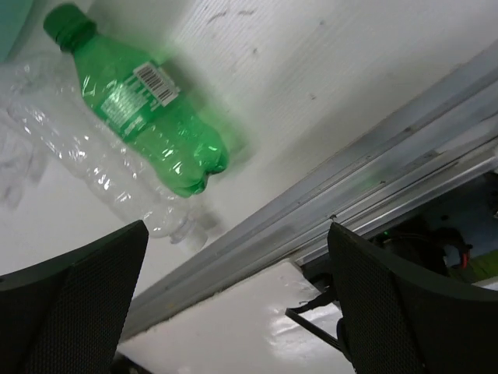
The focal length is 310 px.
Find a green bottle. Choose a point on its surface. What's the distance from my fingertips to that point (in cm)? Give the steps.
Where the fingertips would meet: at (236, 225), depth ≈ 14.9 cm
Green bottle: at (127, 89), depth ≈ 20.9 cm
Ahead = object depth - fingertip depth = 20.9 - 14.9 = 6.0 cm
Right of the fingertips ≈ -7.8 cm
Down from the fingertips ≈ -8.7 cm
Total distance = √(ahead² + right² + down²) = √(6.0² + (-7.8)² + (-8.7)²) = 13.1 cm
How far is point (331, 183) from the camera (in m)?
0.288
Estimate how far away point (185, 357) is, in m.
0.500
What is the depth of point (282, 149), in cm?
26.6
